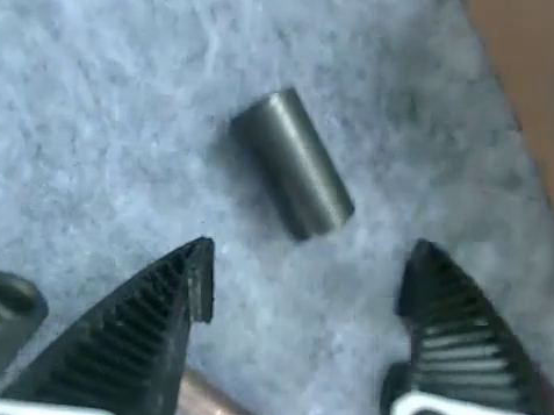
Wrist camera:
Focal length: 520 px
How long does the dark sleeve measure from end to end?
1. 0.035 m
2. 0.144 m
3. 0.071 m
1
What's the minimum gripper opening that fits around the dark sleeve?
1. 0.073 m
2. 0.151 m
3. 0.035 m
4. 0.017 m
4
